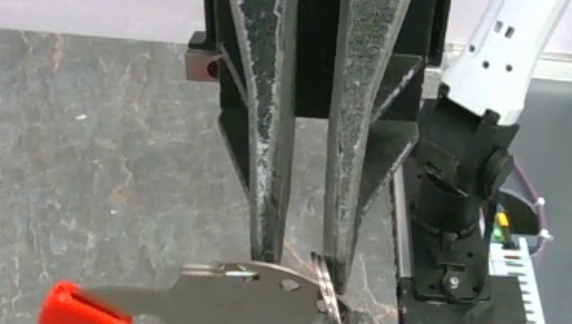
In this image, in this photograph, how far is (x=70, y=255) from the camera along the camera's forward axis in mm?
602

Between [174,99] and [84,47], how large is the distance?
0.144 meters

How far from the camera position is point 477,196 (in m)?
0.579

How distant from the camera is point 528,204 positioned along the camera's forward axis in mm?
663

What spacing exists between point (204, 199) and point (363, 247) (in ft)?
0.530

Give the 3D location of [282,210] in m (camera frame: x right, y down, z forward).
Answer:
(0.000, 0.011, 0.153)

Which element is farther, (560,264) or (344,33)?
(560,264)

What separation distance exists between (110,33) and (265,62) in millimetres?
782

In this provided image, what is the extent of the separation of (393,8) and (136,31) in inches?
30.55

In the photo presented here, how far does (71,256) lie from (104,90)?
0.236 metres

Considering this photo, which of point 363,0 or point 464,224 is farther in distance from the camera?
point 464,224

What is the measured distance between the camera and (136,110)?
0.750 meters

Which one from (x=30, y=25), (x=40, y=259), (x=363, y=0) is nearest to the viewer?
(x=363, y=0)

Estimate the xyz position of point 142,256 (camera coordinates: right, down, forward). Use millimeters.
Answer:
(-126, 86, 605)

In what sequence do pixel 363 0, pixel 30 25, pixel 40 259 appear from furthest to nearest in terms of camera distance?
pixel 30 25
pixel 40 259
pixel 363 0

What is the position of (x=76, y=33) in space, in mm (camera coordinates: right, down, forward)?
(-261, -159, 896)

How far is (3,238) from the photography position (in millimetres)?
615

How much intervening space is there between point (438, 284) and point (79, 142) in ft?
1.279

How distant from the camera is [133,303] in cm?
16.6

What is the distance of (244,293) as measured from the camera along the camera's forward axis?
0.493 ft

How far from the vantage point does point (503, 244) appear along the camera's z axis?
0.630 m

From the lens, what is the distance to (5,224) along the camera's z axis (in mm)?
625

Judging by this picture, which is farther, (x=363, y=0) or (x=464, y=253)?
(x=464, y=253)
